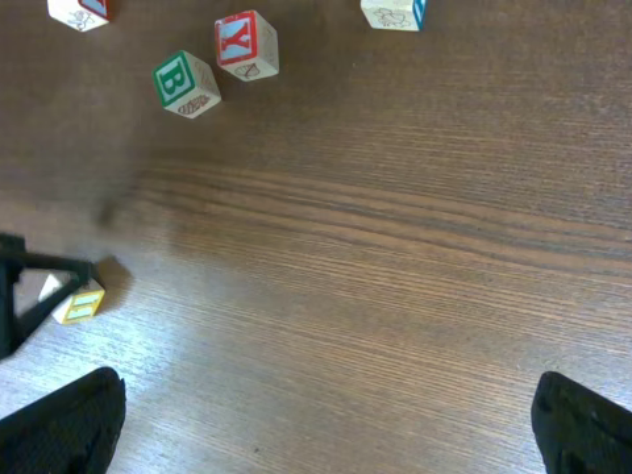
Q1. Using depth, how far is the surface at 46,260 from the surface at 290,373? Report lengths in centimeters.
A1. That's roughly 17.4 cm.

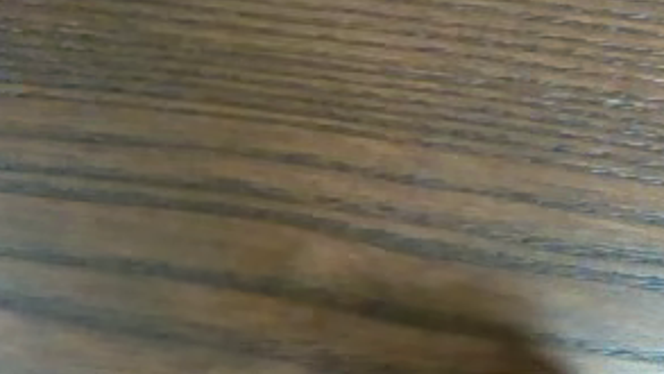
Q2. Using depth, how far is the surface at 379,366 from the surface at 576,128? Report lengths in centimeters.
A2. That's roughly 4.9 cm.

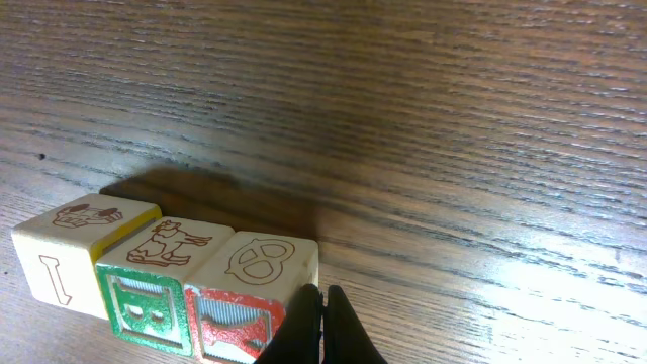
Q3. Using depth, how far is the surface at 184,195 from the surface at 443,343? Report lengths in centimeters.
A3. That's roughly 10.3 cm.

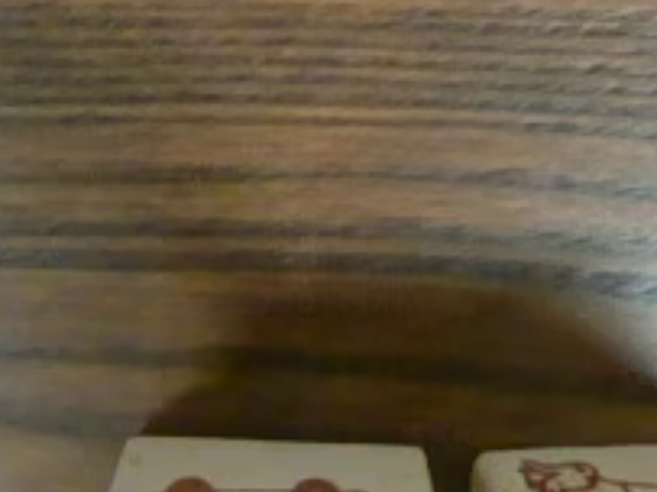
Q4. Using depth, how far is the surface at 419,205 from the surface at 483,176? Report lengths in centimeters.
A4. That's roughly 0.7 cm.

